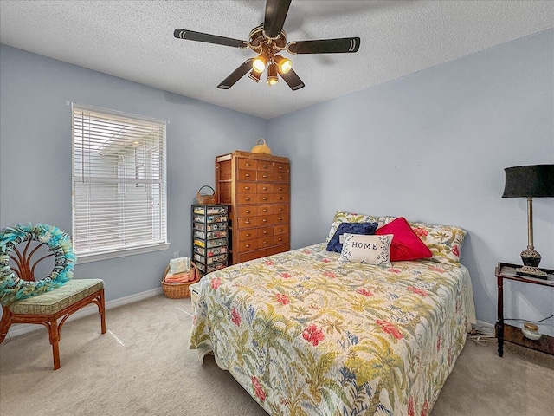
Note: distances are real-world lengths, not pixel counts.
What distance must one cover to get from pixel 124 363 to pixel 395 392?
1915mm

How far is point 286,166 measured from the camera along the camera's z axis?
13.1ft

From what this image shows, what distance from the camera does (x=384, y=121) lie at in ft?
9.50

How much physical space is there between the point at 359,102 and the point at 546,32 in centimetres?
162

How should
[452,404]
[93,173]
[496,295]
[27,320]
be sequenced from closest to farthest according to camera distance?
[452,404] → [27,320] → [496,295] → [93,173]

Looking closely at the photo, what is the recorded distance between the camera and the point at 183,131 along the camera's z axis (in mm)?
3293

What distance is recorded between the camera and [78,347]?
2006 mm

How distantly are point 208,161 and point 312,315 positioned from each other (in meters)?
2.91

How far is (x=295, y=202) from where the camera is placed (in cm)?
399

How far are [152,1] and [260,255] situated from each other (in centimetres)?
301

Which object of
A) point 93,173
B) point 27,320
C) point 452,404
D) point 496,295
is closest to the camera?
point 452,404

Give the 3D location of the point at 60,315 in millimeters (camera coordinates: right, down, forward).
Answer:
(-1627, 802, 1787)

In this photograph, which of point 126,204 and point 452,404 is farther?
point 126,204

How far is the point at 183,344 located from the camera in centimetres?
208

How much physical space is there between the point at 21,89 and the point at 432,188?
4.16m

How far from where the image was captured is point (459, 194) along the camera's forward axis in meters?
2.40

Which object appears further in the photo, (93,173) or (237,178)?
(237,178)

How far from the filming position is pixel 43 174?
7.68 feet

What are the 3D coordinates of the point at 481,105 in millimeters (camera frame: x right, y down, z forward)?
(1936, -970, 2252)

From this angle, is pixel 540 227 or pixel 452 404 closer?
pixel 452 404

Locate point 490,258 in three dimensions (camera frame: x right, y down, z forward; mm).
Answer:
(2008, 476, 2240)

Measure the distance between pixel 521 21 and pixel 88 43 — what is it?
3.59 metres

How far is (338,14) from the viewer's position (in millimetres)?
1774
